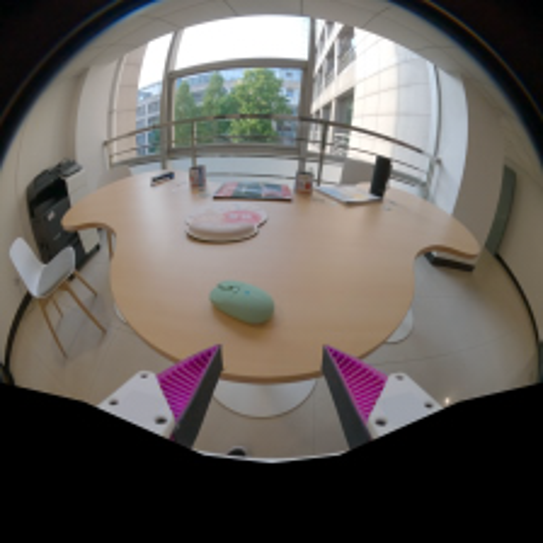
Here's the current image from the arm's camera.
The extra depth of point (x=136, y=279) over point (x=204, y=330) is 7 centimeters.
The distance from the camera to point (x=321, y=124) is 162 centimeters.
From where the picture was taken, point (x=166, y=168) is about 203 centimeters away.
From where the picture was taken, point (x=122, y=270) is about 36 centimeters away.
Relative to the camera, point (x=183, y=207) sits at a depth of 63 centimeters.
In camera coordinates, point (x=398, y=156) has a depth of 181 centimeters.
